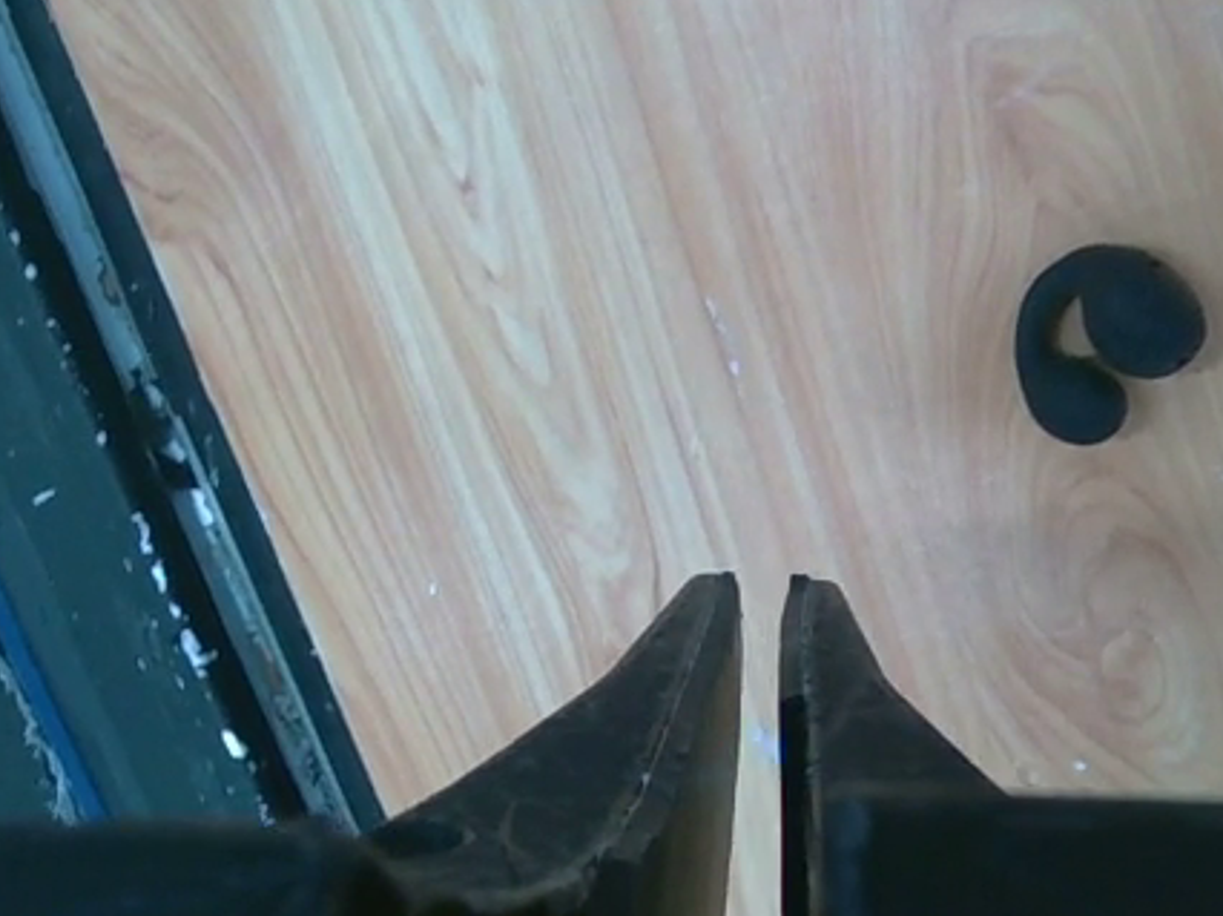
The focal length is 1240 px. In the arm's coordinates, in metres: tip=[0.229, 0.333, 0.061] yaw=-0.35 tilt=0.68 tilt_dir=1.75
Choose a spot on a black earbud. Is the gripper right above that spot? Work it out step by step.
Black earbud: pixel (1144, 320)
Where the gripper would land: (879, 488)
Error right in the image ≈ 0.039 m
Error up in the image ≈ 0.030 m
Image right, in the arm's axes = (cos(yaw), sin(yaw)) = (cos(-0.35), sin(-0.35)) = (0.939, -0.343)
Image up, in the arm's axes = (-sin(yaw), cos(yaw)) = (0.343, 0.939)
Move = error right × image right + error up × image up = 0.039 × (0.939, -0.343) + 0.030 × (0.343, 0.939) = (0.047, 0.015) m
New position = tip + move = (0.229, 0.333) + (0.047, 0.015) = (0.276, 0.348) m
Distance to move = √(0.047² + 0.015²) = 0.049 m
Lined up (within 0.02 m)? 0.049 ≥ 0.02, so no
